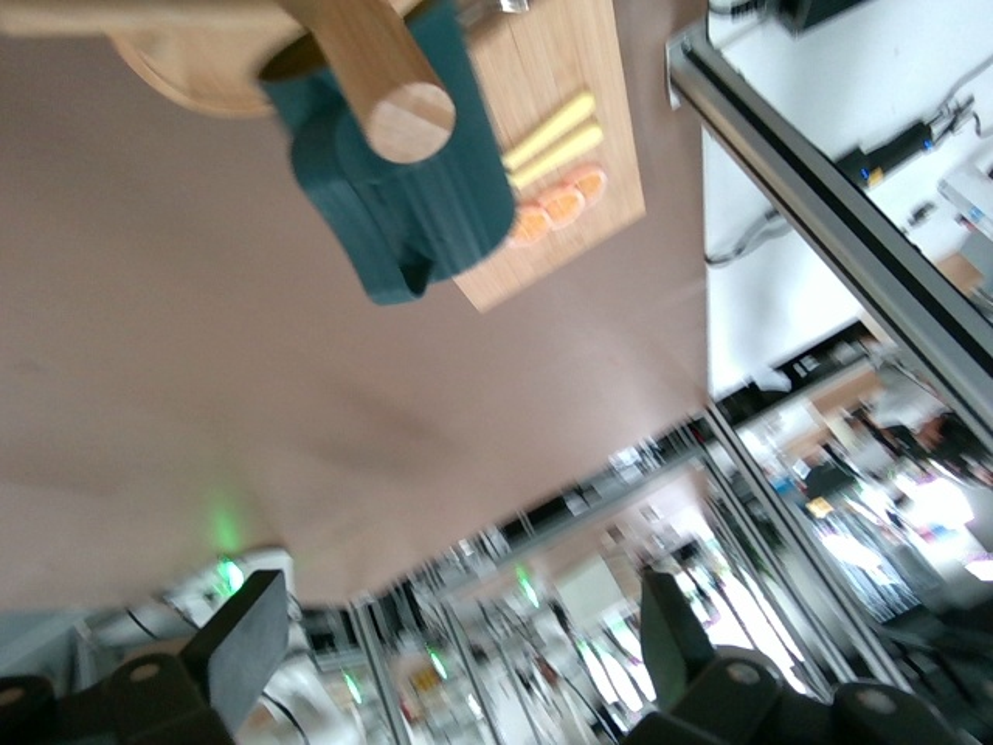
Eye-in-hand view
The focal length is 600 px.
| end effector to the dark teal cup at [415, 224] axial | 1.8 inches |
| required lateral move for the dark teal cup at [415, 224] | left |
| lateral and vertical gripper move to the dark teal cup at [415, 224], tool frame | 0.7 inches to the left, 4.3 inches up |
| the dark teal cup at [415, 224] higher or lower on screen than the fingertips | higher |
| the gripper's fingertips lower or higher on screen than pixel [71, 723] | higher |
